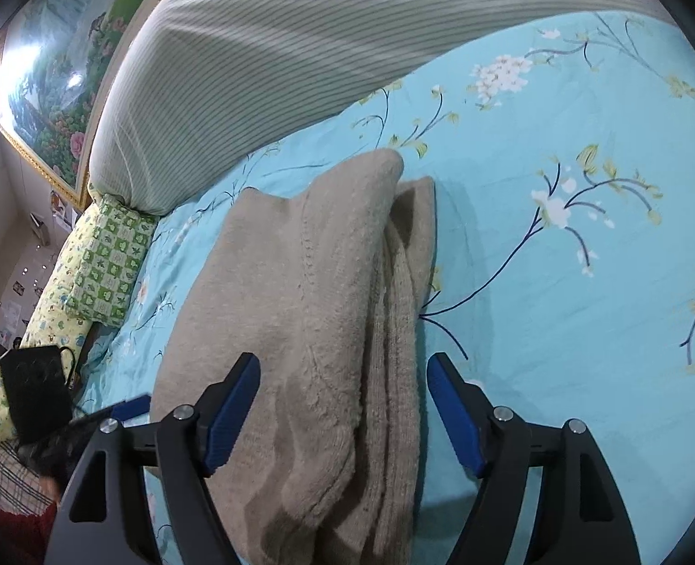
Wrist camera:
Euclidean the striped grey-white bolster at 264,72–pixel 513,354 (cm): 46
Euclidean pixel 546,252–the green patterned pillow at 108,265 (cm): 92
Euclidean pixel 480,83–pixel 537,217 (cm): 18
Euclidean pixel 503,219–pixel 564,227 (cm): 4
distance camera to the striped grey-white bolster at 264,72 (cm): 33
